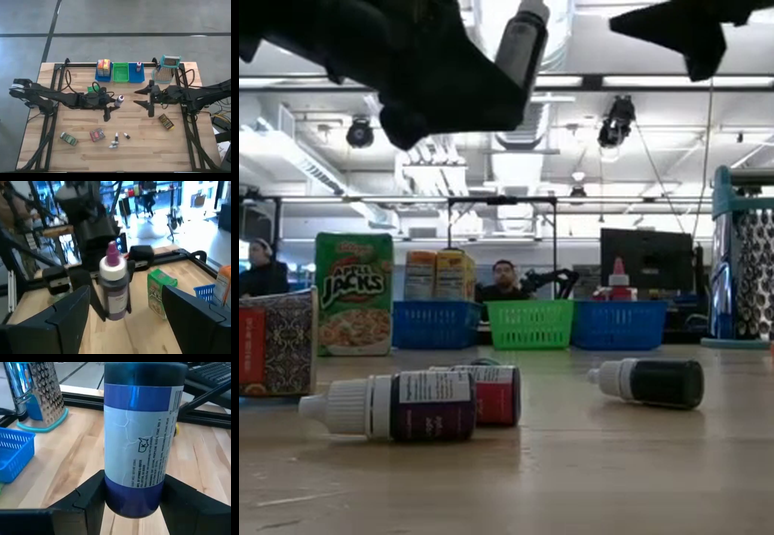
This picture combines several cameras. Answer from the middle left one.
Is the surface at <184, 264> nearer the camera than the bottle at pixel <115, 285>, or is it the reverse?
The bottle at pixel <115, 285>, it seems.
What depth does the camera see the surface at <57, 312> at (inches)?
2.7 in from the camera.
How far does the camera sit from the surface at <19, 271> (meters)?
It's roughly 0.606 m from the lens.
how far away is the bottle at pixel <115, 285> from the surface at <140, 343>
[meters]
It comes to 0.277 m.
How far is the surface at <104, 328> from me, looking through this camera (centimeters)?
Depth: 43.5 cm.
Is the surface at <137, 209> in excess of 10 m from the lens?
no
